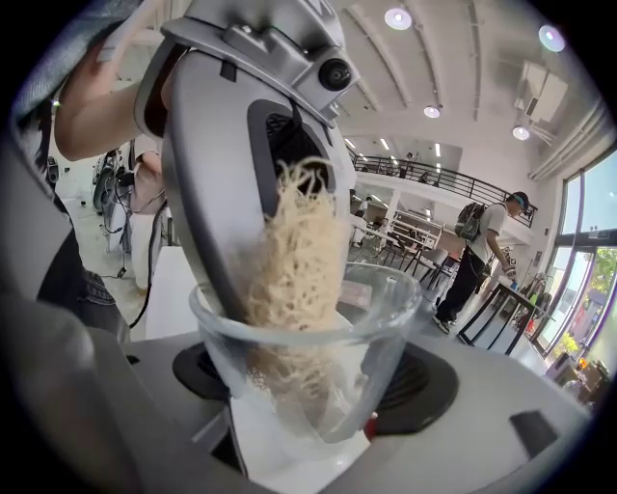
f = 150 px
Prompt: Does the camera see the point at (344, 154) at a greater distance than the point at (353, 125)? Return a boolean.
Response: False

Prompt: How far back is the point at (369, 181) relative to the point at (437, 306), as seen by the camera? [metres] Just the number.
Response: 3.94

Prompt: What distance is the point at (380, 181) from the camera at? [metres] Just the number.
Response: 5.26

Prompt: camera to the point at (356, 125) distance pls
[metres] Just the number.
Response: 5.54

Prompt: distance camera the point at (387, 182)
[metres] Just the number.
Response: 5.07

